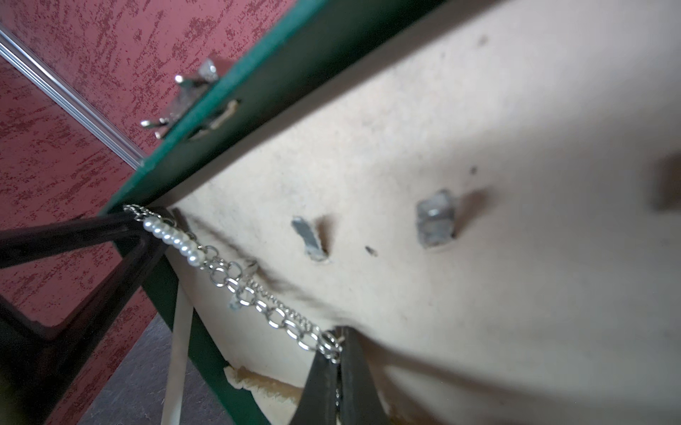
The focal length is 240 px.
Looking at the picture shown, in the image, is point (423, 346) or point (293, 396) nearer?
point (423, 346)

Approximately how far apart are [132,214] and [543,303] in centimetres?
14.9

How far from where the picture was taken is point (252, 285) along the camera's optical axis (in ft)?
0.352

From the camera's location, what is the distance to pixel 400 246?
0.069 m

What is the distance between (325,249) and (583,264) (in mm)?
66

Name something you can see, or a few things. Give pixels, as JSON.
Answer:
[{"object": "jewelry chain", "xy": [240, 284]}]

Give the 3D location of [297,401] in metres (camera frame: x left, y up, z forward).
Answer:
(0.020, -0.096, 0.126)

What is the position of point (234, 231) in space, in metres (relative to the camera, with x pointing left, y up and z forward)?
(0.043, -0.009, 0.101)

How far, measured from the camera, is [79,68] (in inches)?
19.21

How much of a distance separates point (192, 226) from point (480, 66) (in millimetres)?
123

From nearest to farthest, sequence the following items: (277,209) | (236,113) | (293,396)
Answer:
1. (236,113)
2. (277,209)
3. (293,396)

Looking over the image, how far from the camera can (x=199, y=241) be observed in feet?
0.383

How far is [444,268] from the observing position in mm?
65

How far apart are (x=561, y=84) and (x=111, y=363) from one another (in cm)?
75.9

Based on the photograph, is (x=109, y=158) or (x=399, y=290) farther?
(x=109, y=158)

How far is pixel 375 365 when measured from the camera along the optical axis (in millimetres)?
89

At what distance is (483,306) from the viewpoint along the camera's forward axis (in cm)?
6.4

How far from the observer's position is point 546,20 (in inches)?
1.52
